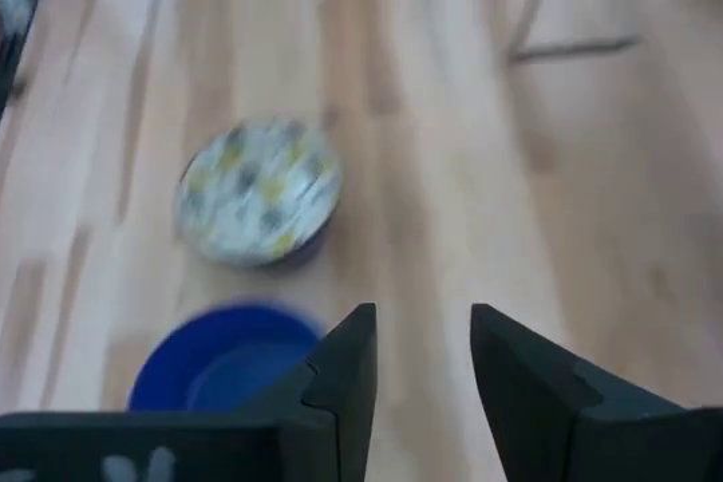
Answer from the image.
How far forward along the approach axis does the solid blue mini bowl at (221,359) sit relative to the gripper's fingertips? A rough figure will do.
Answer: It's 6 inches.
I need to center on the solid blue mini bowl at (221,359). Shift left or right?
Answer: Left.
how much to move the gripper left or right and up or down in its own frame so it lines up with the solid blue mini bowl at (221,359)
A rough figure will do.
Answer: It's 5 inches to the left and 5 inches down in the gripper's frame.
